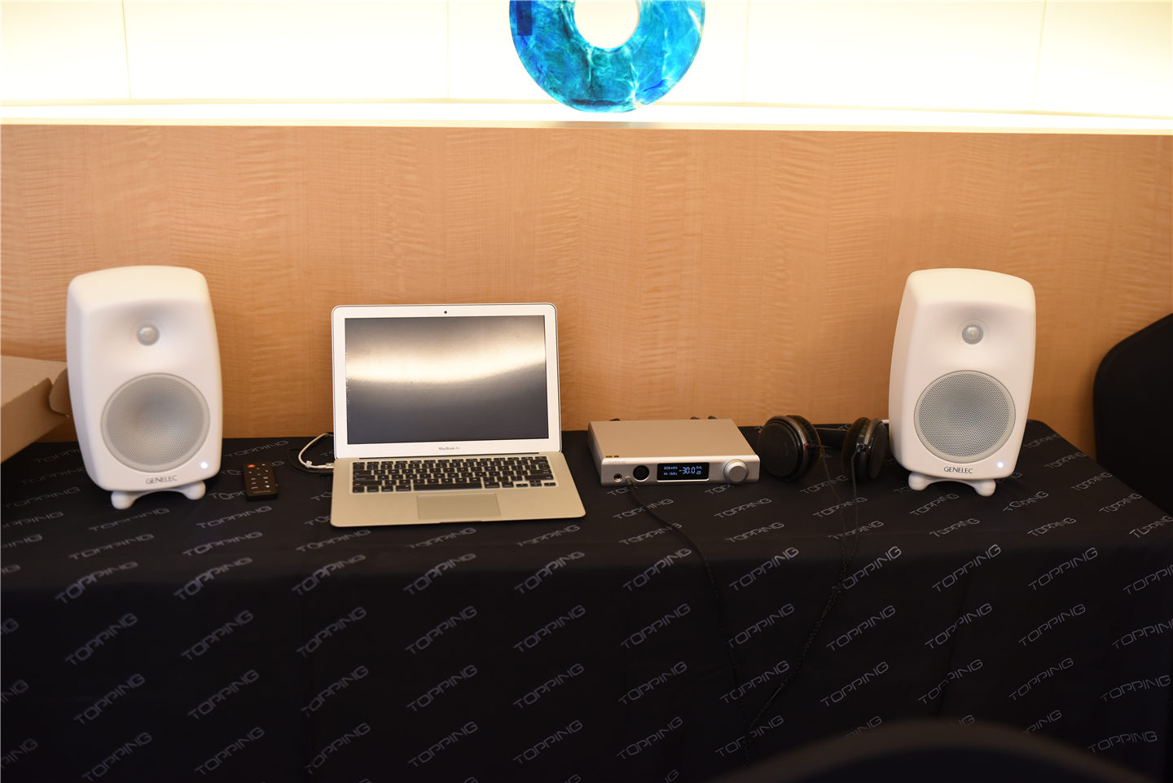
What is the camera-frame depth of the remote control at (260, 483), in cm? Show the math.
Edges: (260, 462), (260, 500)
True span parallel to the image plane ≈ 5.2 cm
Span in pixels = 500 − 462 = 38 px
Focal length ≈ 1300 px
Distance from the camera = focal length × true span / span in pixels = 1300 × 5.2 / 38 = 177.9 cm
